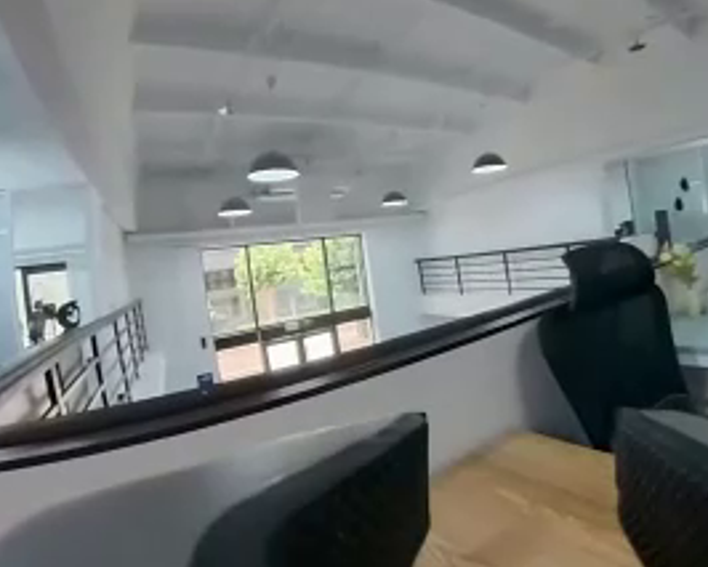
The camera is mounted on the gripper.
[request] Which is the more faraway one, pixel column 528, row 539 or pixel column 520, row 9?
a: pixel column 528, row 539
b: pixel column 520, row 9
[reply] b: pixel column 520, row 9
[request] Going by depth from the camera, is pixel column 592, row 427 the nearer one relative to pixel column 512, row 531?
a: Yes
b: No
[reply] b: No
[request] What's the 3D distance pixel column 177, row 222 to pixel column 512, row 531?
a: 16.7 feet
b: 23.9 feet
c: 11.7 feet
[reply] b: 23.9 feet
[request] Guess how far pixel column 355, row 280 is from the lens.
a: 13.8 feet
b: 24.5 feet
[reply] b: 24.5 feet
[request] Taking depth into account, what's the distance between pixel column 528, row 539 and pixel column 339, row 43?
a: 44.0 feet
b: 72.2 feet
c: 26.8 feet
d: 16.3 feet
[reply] d: 16.3 feet
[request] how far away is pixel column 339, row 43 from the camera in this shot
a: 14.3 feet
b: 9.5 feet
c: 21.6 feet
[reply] a: 14.3 feet
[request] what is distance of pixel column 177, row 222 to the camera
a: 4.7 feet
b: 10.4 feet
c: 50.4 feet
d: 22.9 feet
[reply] d: 22.9 feet
